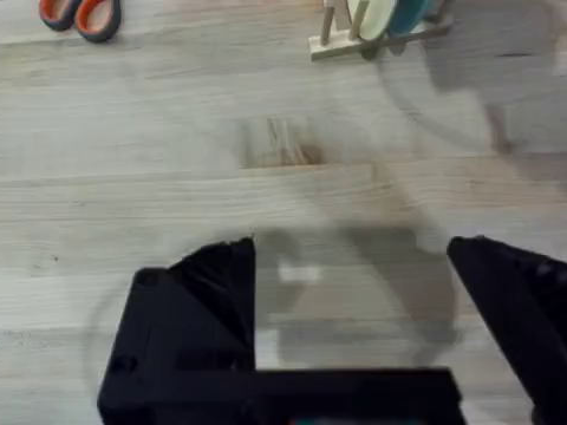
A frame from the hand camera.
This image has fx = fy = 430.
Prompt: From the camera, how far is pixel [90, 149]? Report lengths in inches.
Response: About 15.5 in

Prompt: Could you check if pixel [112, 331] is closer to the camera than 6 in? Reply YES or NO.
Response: NO

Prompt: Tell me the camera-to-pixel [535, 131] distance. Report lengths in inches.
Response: About 15.5 in

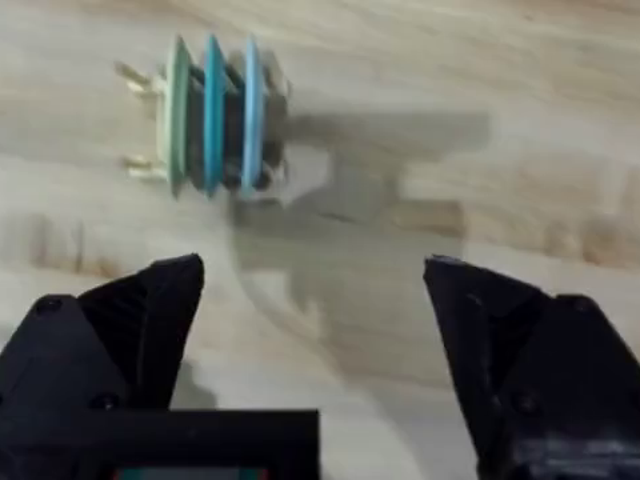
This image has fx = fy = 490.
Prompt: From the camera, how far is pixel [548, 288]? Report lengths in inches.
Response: About 16.9 in

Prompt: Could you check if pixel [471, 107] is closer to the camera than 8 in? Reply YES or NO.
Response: NO

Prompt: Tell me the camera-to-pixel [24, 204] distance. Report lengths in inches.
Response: About 16.2 in

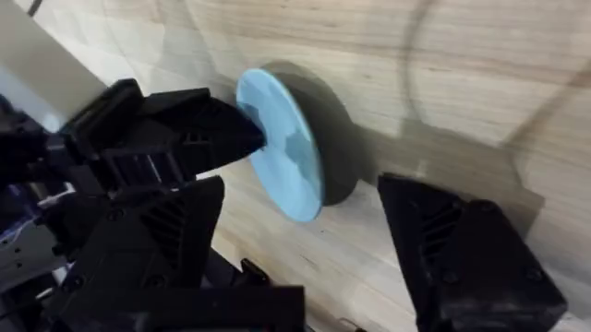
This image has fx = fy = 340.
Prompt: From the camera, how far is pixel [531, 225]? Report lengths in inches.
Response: About 6.2 in

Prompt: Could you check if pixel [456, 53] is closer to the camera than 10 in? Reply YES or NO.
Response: YES

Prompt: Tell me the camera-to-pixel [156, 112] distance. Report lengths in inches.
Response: About 10.0 in

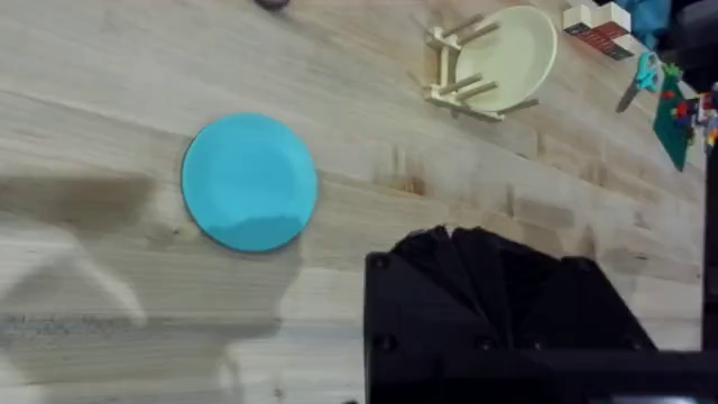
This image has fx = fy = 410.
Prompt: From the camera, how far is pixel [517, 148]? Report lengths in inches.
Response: About 22.0 in

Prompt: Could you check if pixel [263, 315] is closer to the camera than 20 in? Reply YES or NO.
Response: YES

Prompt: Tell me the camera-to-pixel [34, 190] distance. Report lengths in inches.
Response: About 10.3 in

